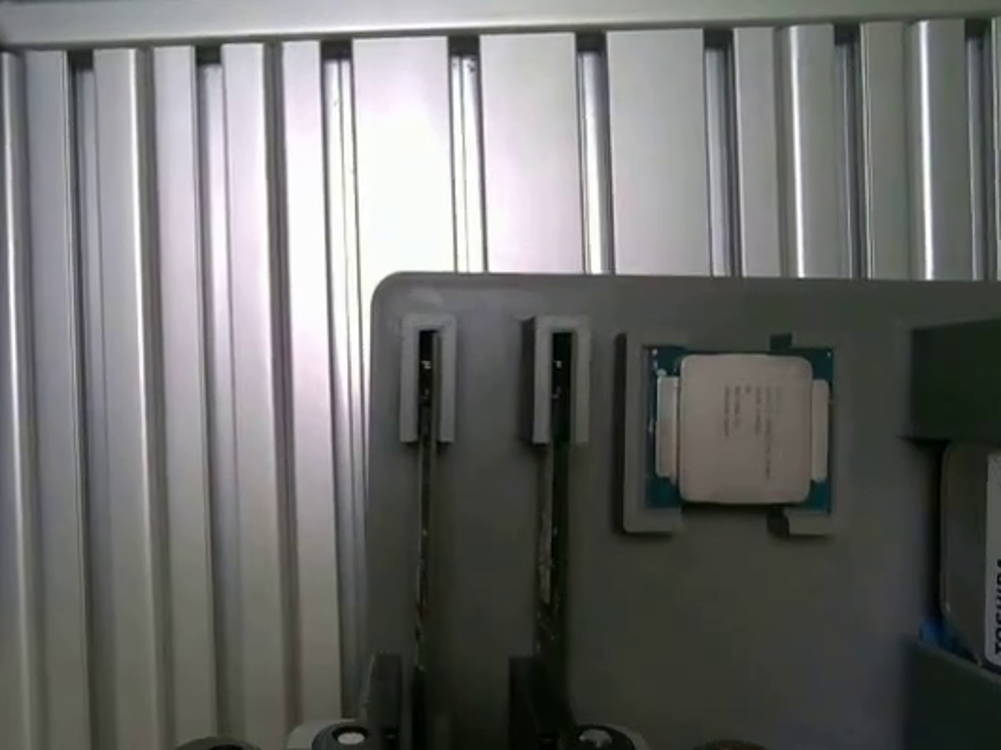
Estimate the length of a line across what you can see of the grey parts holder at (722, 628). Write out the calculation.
Real span ≈ 17.2 cm
Edge pixels: (363, 557), (934, 559)
Span in the image = √((934 - 363)² + (559 - 557)²) = 571 px
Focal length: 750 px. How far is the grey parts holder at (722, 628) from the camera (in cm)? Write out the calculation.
Distance from the camera = focal length × real span / span in the image = 750 × 17.2 / 571 = 22.6 cm
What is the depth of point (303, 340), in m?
0.232
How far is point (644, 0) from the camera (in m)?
0.231
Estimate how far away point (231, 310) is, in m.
0.233
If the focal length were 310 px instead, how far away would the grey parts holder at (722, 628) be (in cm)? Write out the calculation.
Distance from the camera = focal length × real span / span in the image = 310 × 17.2 / 571 = 9.3 cm
